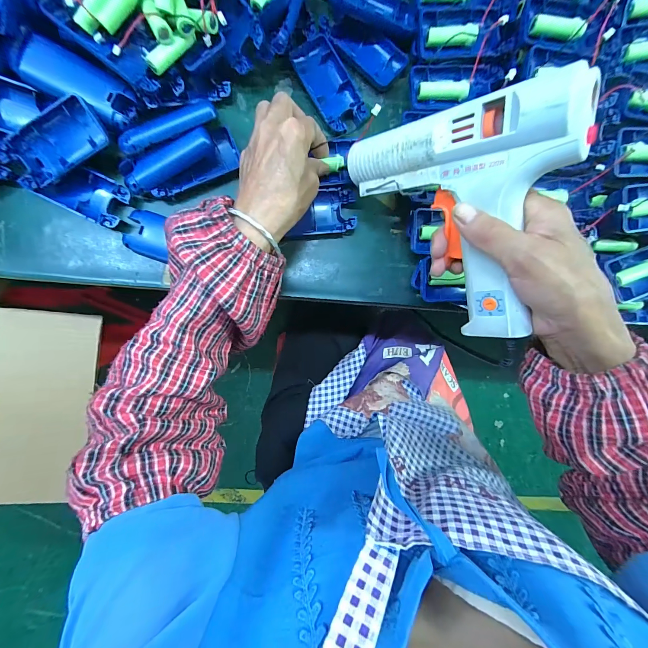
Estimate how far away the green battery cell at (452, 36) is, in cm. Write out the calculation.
Edge pixels: (426, 35), (478, 34)
Real span ~ 5.0 cm
Span in the image = sqrt((478 - 426)**2 + (35 - 34)**2) = 52 px
Focal length ~ 300 px
Distance = focal length * real span / span in the image = 300 * 5.0 / 52 = 28.8 cm
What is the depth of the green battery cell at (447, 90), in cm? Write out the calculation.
Edge pixels: (418, 90), (469, 90)
Real span ~ 5.0 cm
Span in the image = 469 - 418 = 51 px
Distance = focal length * real span / span in the image = 300 * 5.0 / 51 = 29.4 cm
